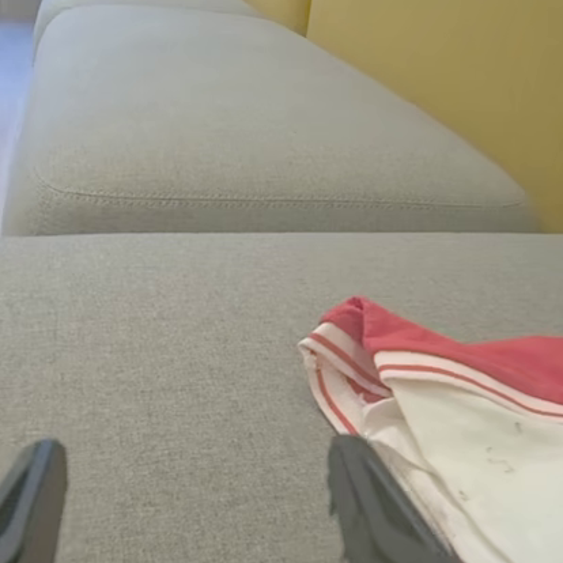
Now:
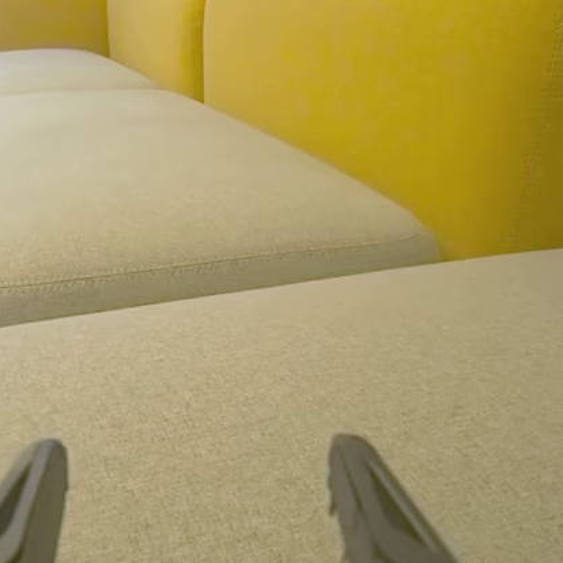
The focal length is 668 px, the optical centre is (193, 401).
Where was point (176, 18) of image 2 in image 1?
out of view
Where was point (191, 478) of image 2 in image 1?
[292, 398]
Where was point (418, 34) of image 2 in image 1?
out of view
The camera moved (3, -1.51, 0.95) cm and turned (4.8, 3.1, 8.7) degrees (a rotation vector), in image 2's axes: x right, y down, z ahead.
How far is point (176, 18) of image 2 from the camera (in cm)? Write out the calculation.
In image 1: out of view, so can't triangulate
Depth ≈ 164.7 cm
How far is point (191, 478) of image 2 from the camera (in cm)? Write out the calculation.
In image 1: (292, 398)
Lens distortion: small
Corrected for the turn = (292, 398) rotated by (-4.8, -3.1, -8.7) degrees = (258, 442)
Disparity in x = 258 - 191 = 67 px
Pixels from centre = 258 - 193 = 65 px
Depth = (focal length * move right - pixels from centre * move ahead) / disparity = (668 * 3 - 65 * 0.95) / 67 = (2004 - 61.75) / 67 = 1942.25 / 67 = 29.0 cm
